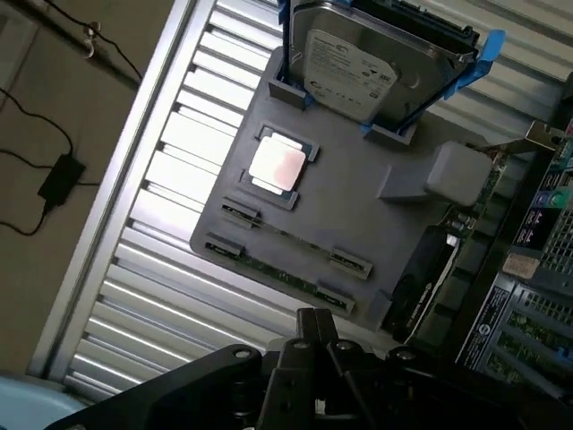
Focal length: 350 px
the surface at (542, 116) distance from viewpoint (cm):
33
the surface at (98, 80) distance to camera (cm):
120
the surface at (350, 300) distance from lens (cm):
31
